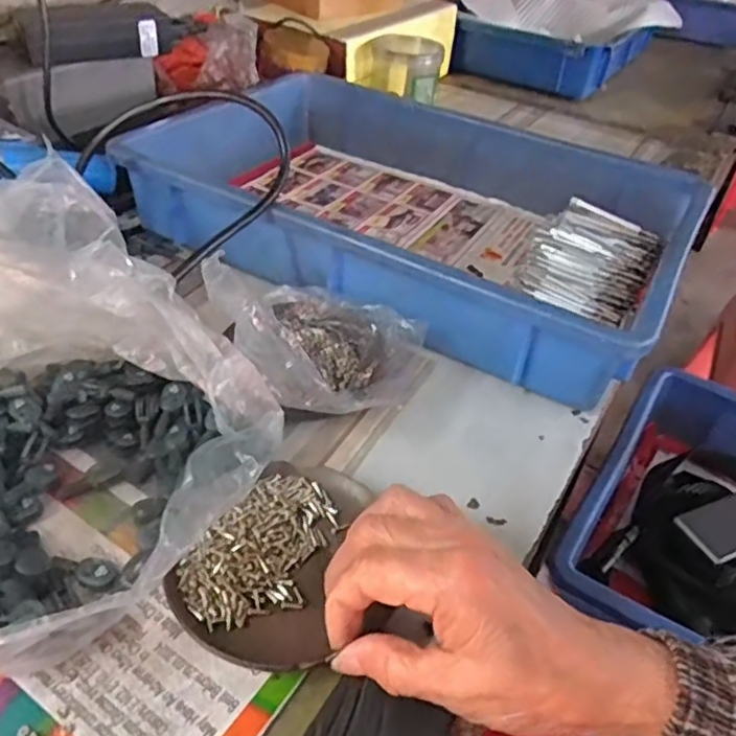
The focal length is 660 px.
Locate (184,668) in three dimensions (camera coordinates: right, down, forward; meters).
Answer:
(-0.082, 0.134, 0.294)

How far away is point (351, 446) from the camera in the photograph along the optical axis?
1.335ft

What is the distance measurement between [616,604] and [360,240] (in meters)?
0.296

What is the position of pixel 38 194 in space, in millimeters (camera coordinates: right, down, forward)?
(-208, -109, 418)

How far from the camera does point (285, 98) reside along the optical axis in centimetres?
71.2

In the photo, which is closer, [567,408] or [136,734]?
[136,734]

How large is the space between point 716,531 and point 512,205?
1.171ft

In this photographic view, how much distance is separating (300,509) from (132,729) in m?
0.125

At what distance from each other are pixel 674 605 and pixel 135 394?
42.9 centimetres

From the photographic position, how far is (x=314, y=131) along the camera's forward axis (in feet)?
2.417

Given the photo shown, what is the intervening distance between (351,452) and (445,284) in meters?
0.124

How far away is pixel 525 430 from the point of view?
1.425ft

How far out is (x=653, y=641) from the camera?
0.917 ft

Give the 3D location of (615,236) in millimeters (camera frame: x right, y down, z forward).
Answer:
(228, -121, 611)

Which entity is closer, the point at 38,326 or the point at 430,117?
the point at 38,326

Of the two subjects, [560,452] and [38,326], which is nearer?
[38,326]

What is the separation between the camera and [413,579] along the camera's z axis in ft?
0.841

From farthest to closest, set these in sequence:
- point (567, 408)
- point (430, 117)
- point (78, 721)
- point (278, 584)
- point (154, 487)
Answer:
point (430, 117) > point (567, 408) > point (154, 487) > point (278, 584) > point (78, 721)

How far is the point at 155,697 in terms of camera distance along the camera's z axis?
0.284m

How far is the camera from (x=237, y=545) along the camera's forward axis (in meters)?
0.329

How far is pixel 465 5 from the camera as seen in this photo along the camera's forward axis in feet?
3.350

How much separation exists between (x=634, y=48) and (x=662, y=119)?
278 millimetres

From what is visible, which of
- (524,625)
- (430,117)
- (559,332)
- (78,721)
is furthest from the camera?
(430,117)
